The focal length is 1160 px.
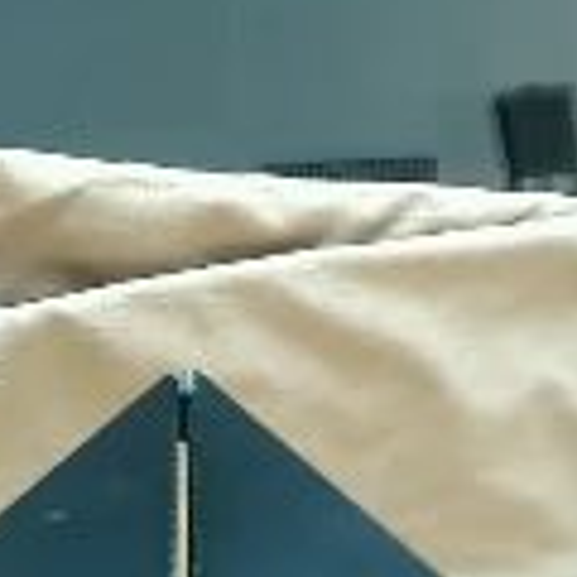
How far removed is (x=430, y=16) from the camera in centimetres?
42.9

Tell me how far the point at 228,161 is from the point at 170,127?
24 millimetres

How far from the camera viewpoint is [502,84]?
17.51 inches

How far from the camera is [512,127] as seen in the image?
448 mm

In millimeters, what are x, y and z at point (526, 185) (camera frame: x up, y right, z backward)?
(40, 91, -452)

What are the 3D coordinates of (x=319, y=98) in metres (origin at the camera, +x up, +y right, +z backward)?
(0.068, 0.011, -0.411)

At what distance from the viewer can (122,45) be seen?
0.377 meters

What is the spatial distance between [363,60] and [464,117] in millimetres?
47

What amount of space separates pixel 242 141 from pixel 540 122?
126 mm

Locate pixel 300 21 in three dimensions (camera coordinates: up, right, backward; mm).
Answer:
(94, 4, -406)

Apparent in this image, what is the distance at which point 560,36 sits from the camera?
0.455 meters

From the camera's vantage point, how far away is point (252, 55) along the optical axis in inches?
15.69

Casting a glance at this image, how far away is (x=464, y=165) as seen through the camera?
439 millimetres

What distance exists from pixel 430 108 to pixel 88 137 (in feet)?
0.433

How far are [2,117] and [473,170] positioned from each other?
0.180 meters

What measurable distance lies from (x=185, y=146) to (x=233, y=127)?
19mm

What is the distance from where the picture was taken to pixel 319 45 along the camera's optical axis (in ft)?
1.345

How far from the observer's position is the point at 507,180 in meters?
0.448
